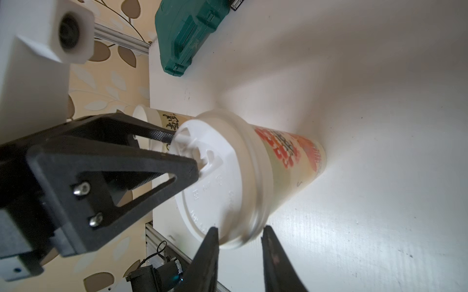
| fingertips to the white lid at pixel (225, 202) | Left: 0.9cm, up: 1.0cm and forward: 1.4cm |
